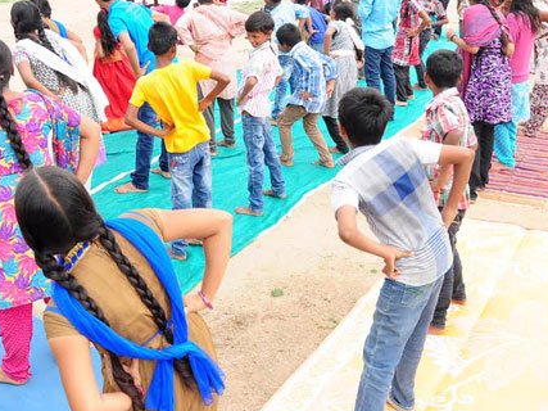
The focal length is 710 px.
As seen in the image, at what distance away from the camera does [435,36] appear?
1156 centimetres

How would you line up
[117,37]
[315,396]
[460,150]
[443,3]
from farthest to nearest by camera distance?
[443,3] → [117,37] → [315,396] → [460,150]

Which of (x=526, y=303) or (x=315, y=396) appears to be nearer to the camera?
(x=315, y=396)

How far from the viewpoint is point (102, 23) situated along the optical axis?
19.8 feet

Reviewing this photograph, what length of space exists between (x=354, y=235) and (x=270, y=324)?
1.86 metres

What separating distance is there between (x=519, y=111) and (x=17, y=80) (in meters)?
6.05

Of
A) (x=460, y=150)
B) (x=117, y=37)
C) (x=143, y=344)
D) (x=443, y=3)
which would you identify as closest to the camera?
(x=143, y=344)

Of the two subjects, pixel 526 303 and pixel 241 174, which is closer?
pixel 526 303

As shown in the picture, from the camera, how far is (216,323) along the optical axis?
4.20 meters

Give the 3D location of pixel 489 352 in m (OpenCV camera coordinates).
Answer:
(1.11, 0.76, 3.62)

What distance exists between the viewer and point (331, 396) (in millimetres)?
3359

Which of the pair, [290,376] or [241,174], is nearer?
[290,376]

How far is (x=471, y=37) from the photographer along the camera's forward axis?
201 inches

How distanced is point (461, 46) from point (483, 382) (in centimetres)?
271

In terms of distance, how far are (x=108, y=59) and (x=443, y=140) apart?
3881mm

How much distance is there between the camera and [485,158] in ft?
18.5

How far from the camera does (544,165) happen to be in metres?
6.54

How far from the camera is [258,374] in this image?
3.70 meters

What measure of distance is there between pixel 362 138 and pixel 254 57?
9.14ft

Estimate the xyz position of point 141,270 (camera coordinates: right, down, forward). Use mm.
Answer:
(-323, 159, 1791)

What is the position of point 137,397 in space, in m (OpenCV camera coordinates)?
(-0.34, 0.48, 1.83)

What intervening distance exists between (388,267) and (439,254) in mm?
228

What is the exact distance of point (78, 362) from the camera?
168cm
